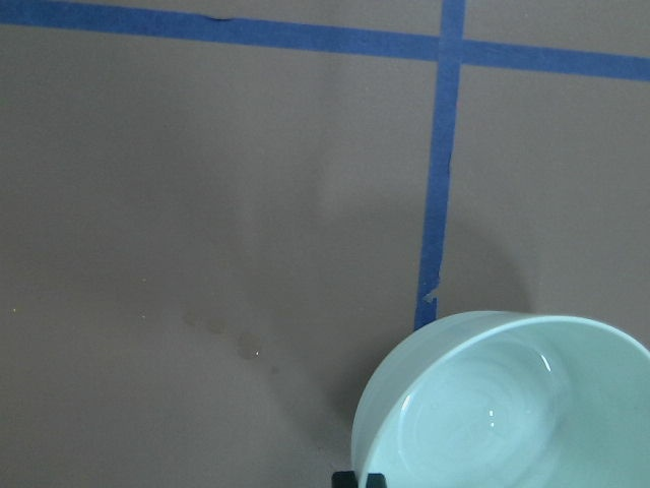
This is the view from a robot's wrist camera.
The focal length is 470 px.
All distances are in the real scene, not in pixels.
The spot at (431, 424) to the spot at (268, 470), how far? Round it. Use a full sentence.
The direct distance between the spot at (431, 424) and the spot at (268, 470) works out to 8 cm.
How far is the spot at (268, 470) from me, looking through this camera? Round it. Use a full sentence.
As far as I can tell, the spot at (268, 470) is 21 cm from the camera.
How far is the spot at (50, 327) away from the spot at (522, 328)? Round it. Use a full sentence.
The direct distance between the spot at (50, 327) and the spot at (522, 328) works out to 20 cm.
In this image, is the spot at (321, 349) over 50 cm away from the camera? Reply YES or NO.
NO
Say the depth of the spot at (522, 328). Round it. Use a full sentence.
From the viewpoint of this photo, the spot at (522, 328) is 20 cm away.
